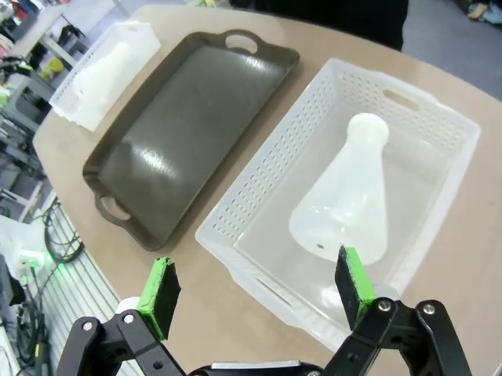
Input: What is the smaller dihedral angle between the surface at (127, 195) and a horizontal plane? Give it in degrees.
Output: ~1°
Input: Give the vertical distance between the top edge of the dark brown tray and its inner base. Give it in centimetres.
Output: ~2.4 centimetres
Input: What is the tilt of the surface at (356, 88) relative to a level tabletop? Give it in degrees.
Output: ~85°
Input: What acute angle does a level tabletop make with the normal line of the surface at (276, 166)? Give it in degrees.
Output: ~4°
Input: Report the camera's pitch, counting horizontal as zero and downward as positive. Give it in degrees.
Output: ~61°
